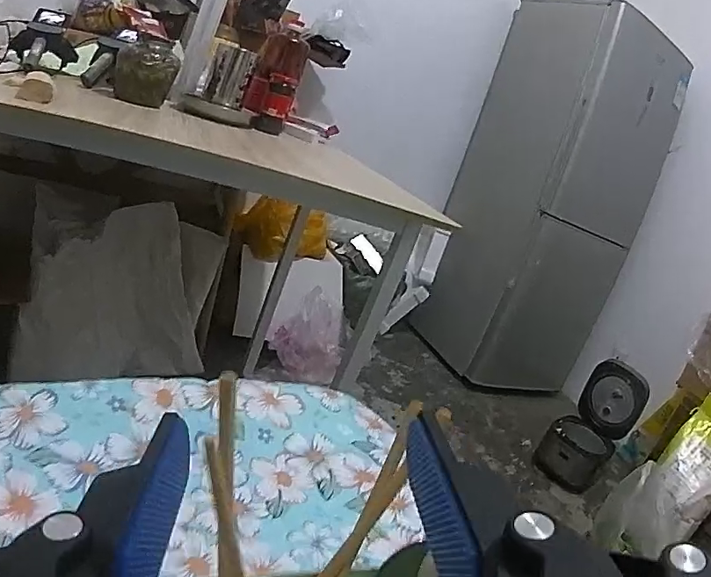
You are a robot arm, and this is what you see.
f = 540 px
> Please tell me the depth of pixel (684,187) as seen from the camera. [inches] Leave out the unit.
80.9
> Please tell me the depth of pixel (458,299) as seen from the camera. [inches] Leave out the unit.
88.5
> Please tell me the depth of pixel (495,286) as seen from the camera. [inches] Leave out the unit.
81.6
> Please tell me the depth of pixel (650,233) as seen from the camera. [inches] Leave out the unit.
86.2
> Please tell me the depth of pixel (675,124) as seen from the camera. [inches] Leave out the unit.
77.6
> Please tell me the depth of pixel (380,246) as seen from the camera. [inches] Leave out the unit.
83.6
